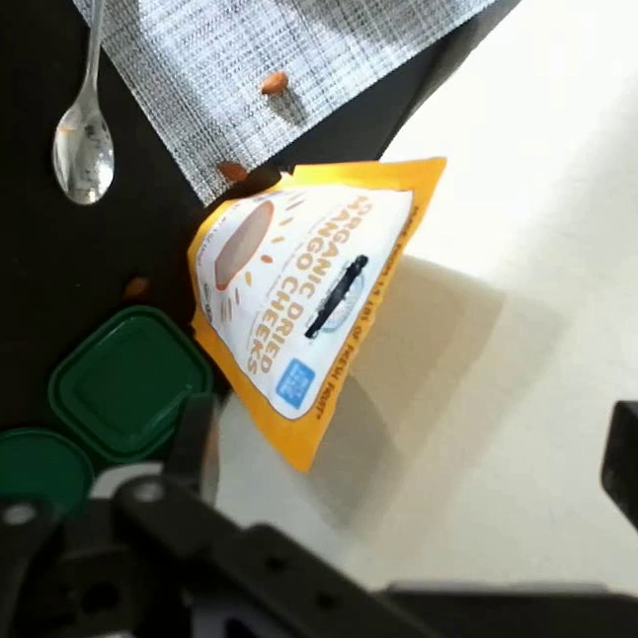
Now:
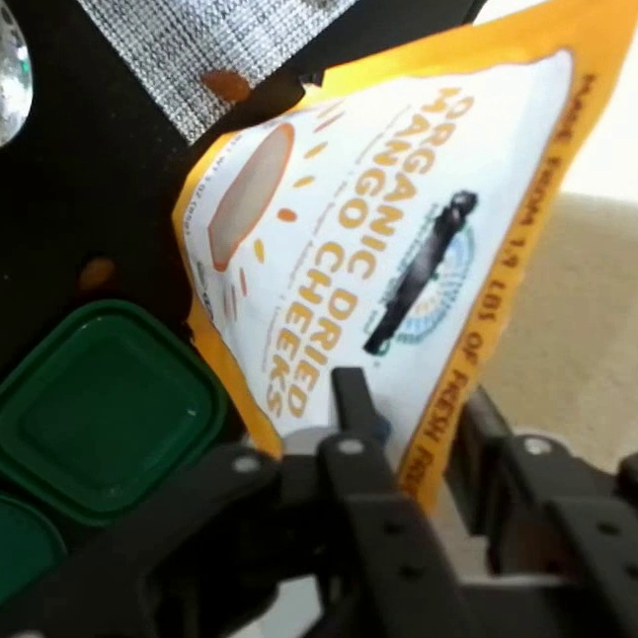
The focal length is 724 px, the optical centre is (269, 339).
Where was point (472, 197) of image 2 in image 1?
[365, 258]
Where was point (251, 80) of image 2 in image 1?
[247, 168]
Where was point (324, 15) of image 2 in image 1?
[297, 129]
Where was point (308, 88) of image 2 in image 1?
[284, 175]
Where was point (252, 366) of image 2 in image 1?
[239, 347]
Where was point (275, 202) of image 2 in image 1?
[259, 250]
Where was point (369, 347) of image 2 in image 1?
[307, 334]
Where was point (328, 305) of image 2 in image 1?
[287, 311]
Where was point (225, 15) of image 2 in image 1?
[235, 126]
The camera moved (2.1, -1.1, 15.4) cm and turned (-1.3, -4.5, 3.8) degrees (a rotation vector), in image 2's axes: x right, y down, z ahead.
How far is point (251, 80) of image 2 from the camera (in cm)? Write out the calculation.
Match in image 1: (247, 168)
Lens distortion: small
Without the rotation = (247, 168) rotated by (1.3, 4.5, -3.8) degrees = (292, 151)
Disparity in y = 151 − 80 = 71 px
Pixels from centre = 151 − 339 = -188 px
Depth = (focal length × move down − pixels from centre × move ahead) / disparity = (724 × (-1.1) − (-188) × 15.4) / 71 = (-796.4 − (-2895.2)) / 71 = 2098.8 / 71 = 29.6 cm
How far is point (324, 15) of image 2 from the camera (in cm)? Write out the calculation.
Match in image 1: (297, 129)
Lens distortion: small
Without the rotation = (297, 129) rotated by (1.3, 4.5, -3.8) degrees = (340, 107)
Disparity in y = 107 − 15 = 92 px
Pixels from centre = 107 − 339 = -232 px
Depth = (focal length × move down − pixels from centre × move ahead) / disparity = (724 × (-1.1) − (-232) × 15.4) / 92 = (-796.4 − (-3572.8)) / 92 = 2776.4 / 92 = 30.2 cm
